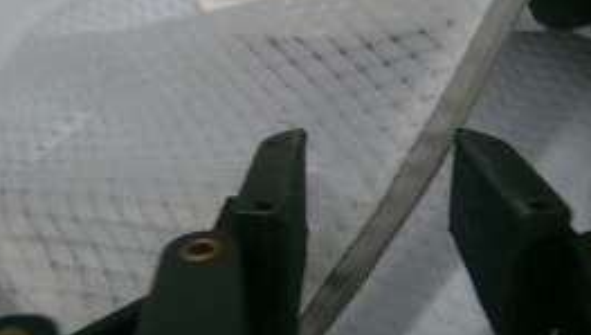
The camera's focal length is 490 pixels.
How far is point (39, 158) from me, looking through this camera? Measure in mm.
176 mm

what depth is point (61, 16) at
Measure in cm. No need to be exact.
22 cm

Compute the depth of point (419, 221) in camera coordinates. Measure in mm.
154 mm

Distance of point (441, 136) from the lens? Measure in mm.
96 mm

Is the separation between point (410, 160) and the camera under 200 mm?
yes

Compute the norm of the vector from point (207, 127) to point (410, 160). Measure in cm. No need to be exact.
9 cm

